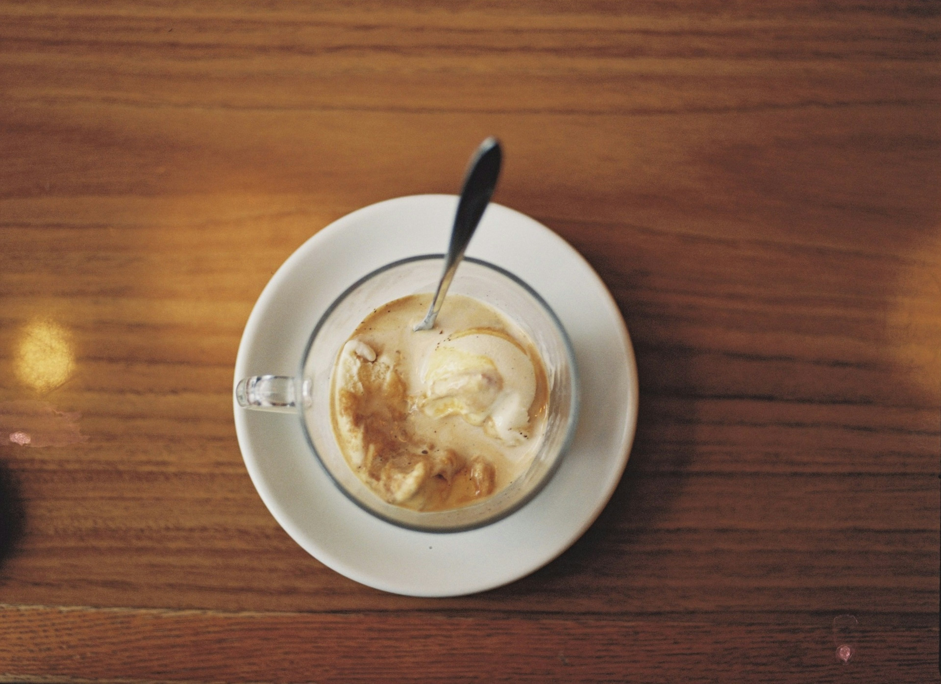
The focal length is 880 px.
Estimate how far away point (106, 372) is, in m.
0.38
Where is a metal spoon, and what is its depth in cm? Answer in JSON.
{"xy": [467, 218], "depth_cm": 27.5}
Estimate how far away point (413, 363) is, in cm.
33.9
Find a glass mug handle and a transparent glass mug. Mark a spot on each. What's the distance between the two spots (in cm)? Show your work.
Glass mug handle: pixel (273, 393), depth: about 31.8 cm
Transparent glass mug: pixel (402, 286), depth: about 34.3 cm
Gap in the image plane: about 6.1 cm
Depth gap = 34.3 - 31.8 = 2.5 cm
Total distance = sqrt(gap in the image plane^2 + depth gap^2) = sqrt(6.1^2 + 2.5^2) = 6.6 cm
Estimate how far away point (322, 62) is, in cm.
38.2
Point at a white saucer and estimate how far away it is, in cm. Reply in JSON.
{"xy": [392, 542], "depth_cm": 35.0}
